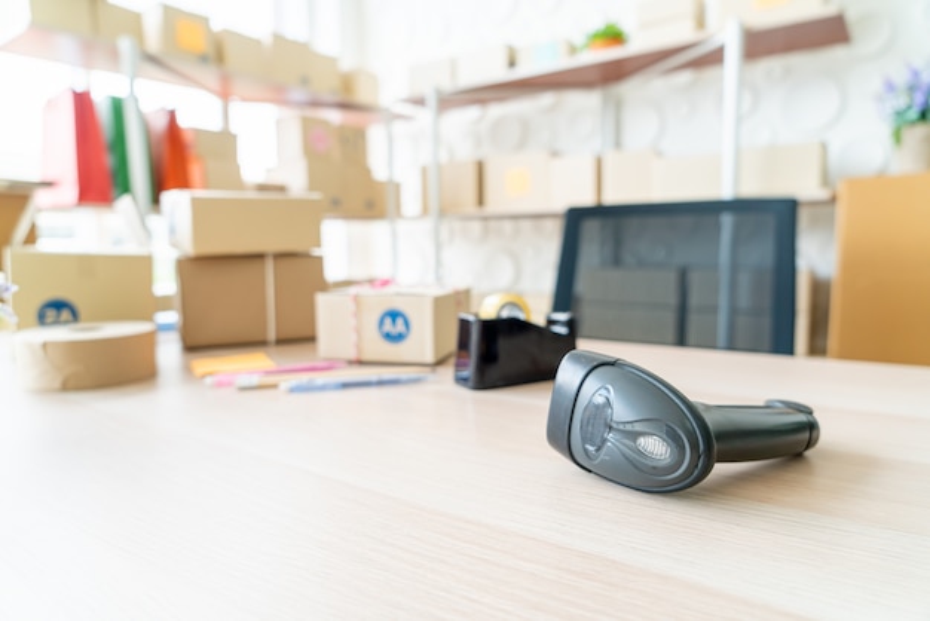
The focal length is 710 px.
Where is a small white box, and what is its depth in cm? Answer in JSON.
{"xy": [241, 222], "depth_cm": 81.5}
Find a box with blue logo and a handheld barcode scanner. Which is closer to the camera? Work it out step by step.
Box with blue logo: at (389, 323), depth ~ 69.8 cm
Handheld barcode scanner: at (660, 427), depth ~ 39.3 cm
Depths: 39.3 < 69.8
Closer: handheld barcode scanner
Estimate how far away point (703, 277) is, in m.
0.979
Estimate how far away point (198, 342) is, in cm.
80.6
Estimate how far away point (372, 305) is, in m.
0.700
